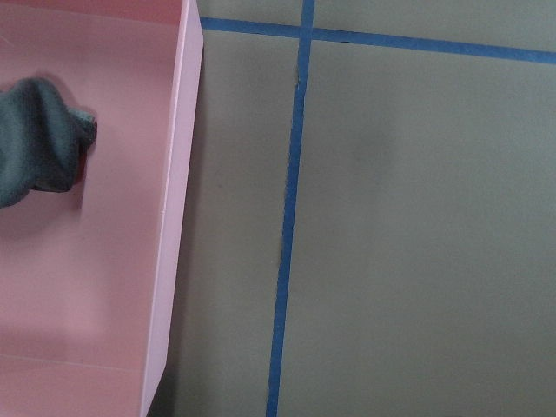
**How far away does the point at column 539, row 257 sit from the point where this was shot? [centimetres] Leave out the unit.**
36.4

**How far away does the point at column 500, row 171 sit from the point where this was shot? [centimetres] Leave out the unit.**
36.0

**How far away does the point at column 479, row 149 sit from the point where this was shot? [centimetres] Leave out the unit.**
35.8

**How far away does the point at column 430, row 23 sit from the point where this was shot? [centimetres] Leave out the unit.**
35.3

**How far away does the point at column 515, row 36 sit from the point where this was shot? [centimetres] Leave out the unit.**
35.5

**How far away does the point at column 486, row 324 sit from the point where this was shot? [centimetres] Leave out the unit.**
36.5

